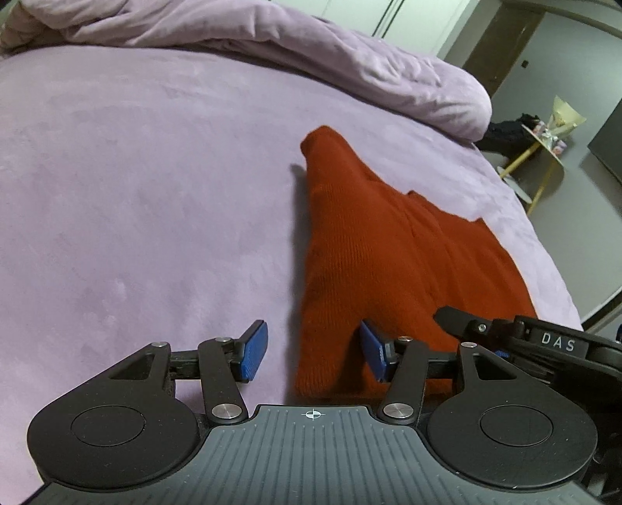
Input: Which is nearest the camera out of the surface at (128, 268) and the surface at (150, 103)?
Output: The surface at (128, 268).
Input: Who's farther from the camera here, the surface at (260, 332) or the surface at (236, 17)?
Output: The surface at (236, 17).
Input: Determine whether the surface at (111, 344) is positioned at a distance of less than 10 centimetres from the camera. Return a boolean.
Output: False
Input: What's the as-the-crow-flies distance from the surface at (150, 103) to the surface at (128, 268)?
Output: 28.4 centimetres.
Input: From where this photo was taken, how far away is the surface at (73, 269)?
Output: 15.7 centimetres.
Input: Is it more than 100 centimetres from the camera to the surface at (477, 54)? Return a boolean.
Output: True
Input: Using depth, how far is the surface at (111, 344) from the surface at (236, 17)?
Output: 71.2 centimetres.
